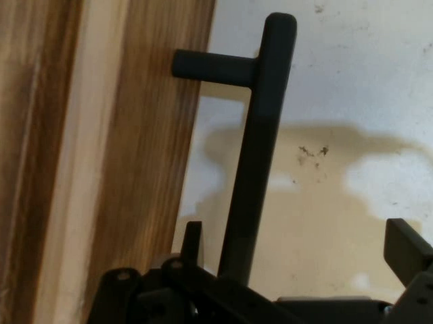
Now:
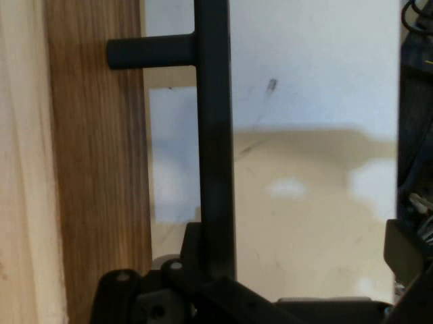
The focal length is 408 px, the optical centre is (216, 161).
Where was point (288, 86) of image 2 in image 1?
out of view
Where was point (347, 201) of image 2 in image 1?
out of view
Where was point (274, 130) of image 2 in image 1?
out of view
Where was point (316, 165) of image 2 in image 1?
out of view
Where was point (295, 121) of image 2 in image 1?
out of view
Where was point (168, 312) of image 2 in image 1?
on the gripper
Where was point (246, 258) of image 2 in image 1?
out of view
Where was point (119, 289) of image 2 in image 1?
on the gripper
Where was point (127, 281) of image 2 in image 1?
on the gripper
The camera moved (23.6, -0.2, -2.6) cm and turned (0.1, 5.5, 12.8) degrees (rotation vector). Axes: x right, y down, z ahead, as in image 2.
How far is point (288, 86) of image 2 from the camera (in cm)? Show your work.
Match in image 1: out of view, so can't triangulate
Estimated depth ~ 24.0 cm
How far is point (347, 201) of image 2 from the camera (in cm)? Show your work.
Match in image 1: out of view, so can't triangulate
Estimated depth ~ 23.9 cm
